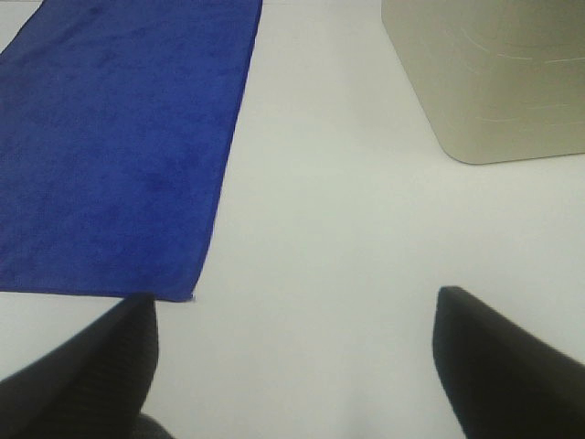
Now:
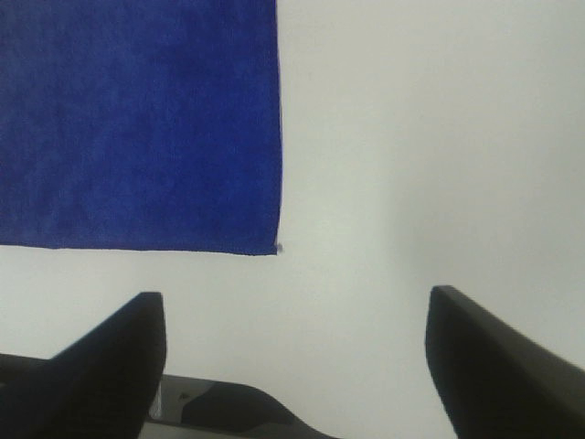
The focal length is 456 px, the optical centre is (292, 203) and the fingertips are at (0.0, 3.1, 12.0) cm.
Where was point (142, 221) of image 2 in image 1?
[83, 274]
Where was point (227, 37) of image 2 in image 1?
[191, 174]
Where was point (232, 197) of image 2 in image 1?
[166, 262]
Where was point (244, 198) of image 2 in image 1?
[175, 263]
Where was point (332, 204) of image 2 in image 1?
[239, 272]
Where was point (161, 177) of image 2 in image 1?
[113, 245]
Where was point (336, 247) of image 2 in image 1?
[237, 299]
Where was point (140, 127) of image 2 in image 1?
[110, 213]
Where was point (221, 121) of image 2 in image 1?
[173, 216]
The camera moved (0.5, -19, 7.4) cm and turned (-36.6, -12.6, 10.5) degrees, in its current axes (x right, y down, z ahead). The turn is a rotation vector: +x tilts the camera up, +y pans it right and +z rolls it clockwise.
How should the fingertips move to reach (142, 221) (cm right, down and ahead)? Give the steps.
Same point in image 1: (83, 274)
Lens distortion: small
Corrected for the turn = (83, 274) rotated by (36.6, 12.6, -10.5) degrees = (173, 1)
Parallax in y = 1 - 221 = -220 px
Pixels from centre = 1 - 203 = -202 px
Depth = (focal length × move down - pixels from centre × move ahead) / parallax = (456 × (-19) - (-202) × 7.4) / (-220) = (-8664 - (-1494.8)) / (-220) = -7169.2 / (-220) = 32.6 cm
Right of the camera = (x - centre x) × depth / focal length = (142 - 292) × 32.6 / 456 = -10.7 cm
Down from the camera = (y - centre y) × depth / focal length = (221 - 203) × 32.6 / 456 = 1.3 cm
From the fingertips = (right, down, depth) - fingertips = (-10.7, 1.3, 32.6) - (0.0, 3.1, 12.0) = (-10.7, -1.8, 20.6) cm
Between the fingers? no
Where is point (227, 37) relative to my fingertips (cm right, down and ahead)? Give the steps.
Same point in image 1: (191, 174)
Lens distortion: small
Corrected for the turn = (191, 174) rotated by (36.6, 12.6, -10.5) degrees = (246, -158)
Parallax in y = -158 - 37 = -195 px
Pixels from centre = -158 - 203 = -361 px
Depth = (focal length × move down - pixels from centre × move ahead) / parallax = (456 × (-19) - (-361) × 7.4) / (-195) = (-8664 - (-2671.4)) / (-195) = -5992.6 / (-195) = 30.7 cm
Right of the camera = (x - centre x) × depth / focal length = (227 - 292) × 30.7 / 456 = -4.4 cm
Down from the camera = (y - centre y) × depth / focal length = (37 - 203) × 30.7 / 456 = -11.2 cm
From the fingertips = (right, down, depth) - fingertips = (-4.4, -11.2, 30.7) - (0.0, 3.1, 12.0) = (-4.4, -14.3, 18.7) cm
Between the fingers? no
